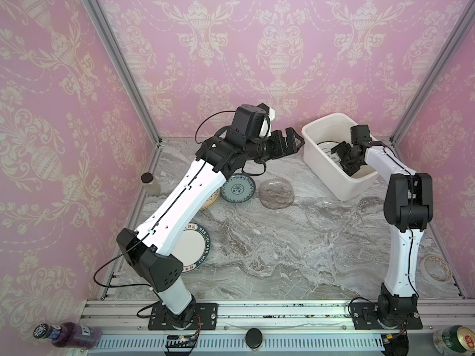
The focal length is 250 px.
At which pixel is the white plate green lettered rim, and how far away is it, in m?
(194, 237), 0.910 m
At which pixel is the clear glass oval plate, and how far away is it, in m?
(278, 193), 1.045 m
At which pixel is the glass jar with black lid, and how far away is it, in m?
(152, 188), 0.983 m
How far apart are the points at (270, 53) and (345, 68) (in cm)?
30.1
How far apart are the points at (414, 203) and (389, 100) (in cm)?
65.5
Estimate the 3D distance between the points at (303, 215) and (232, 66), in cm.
65.0
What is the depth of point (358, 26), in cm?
86.2
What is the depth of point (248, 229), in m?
0.937
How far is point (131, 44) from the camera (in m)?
0.912
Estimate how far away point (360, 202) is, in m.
1.012
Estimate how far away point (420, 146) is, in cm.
108.9
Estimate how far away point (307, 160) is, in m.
1.143
